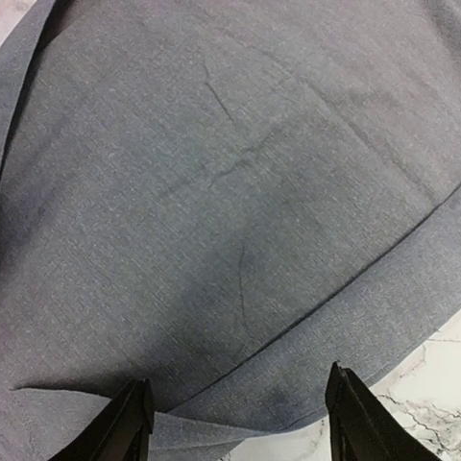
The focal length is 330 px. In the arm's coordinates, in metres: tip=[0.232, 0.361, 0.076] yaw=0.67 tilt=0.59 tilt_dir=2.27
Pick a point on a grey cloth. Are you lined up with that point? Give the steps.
Grey cloth: pixel (251, 194)
Where the gripper would land: (233, 351)
Offset right in the picture ≈ 0.009 m
Offset up in the picture ≈ 0.078 m
Picture right, in the arm's axes = (cos(yaw), sin(yaw)) = (cos(0.67), sin(0.67)) = (0.784, 0.621)
Picture up, in the arm's axes = (-sin(yaw), cos(yaw)) = (-0.621, 0.784)
Move = offset right × picture right + offset up × picture up = 0.009 × (0.784, 0.621) + 0.078 × (-0.621, 0.784) = (-0.041, 0.067) m
Target = tip + move = (0.232, 0.361) + (-0.041, 0.067) = (0.191, 0.428) m
Distance to move = √((-0.041)² + 0.067²) = 0.079 m
Lined up (within 0.02 m)? 0.079 ≥ 0.02, so no
